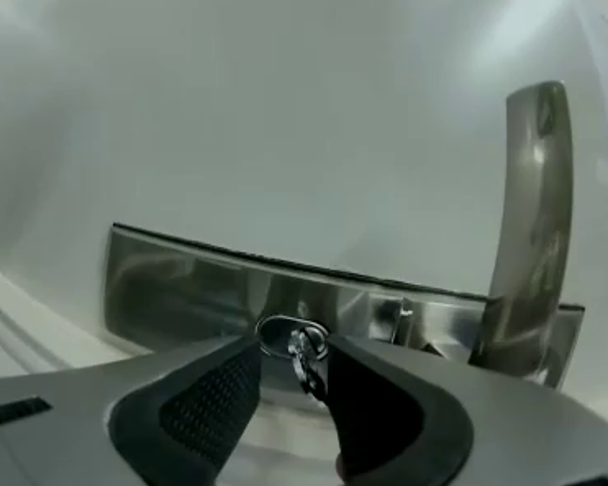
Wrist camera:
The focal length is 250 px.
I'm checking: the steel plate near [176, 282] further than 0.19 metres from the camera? no
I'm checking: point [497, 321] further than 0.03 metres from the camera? yes
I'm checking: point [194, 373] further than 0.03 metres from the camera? yes
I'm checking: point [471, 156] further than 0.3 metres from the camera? no
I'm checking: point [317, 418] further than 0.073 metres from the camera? yes
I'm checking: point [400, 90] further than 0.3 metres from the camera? no
